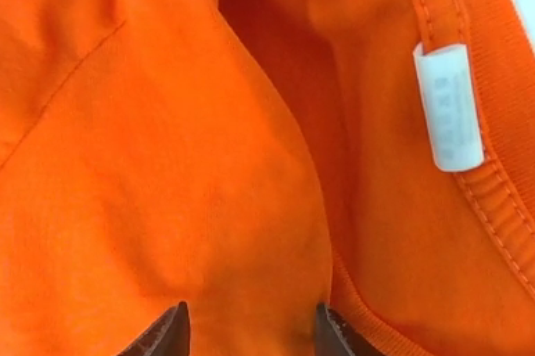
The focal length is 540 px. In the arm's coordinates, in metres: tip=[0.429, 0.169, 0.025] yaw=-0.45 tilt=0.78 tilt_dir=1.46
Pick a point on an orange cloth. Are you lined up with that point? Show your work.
Orange cloth: pixel (160, 111)
Going straight down, the gripper lands at: (251, 320)
Offset right in the picture: about -0.024 m
Offset up in the picture: about 0.057 m
Picture right, in the arm's axes = (cos(yaw), sin(yaw)) = (cos(-0.45), sin(-0.45)) = (0.900, -0.435)
Picture up, in the arm's axes = (-sin(yaw), cos(yaw)) = (0.435, 0.900)
Move = offset right * picture right + offset up * picture up = -0.024 * (0.900, -0.435) + 0.057 * (0.435, 0.900) = (0.003, 0.062) m
Target = tip + move = (0.429, 0.169) + (0.003, 0.062) = (0.432, 0.231) m
Length of the move = sqrt(0.003^2 + 0.062^2) = 0.062 m
Lined up (within 0.02 m)? 0.062 >= 0.02, so no
